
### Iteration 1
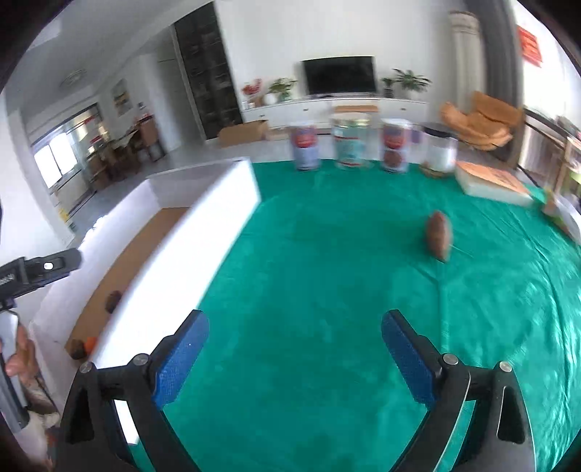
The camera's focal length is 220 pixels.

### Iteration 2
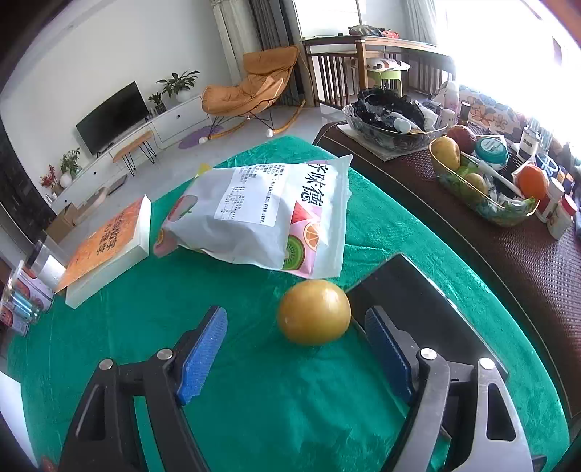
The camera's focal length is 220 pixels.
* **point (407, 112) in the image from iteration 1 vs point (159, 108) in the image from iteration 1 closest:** point (407, 112) in the image from iteration 1
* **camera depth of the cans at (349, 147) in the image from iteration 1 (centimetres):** 44
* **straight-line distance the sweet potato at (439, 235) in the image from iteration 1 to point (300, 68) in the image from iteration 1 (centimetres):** 294
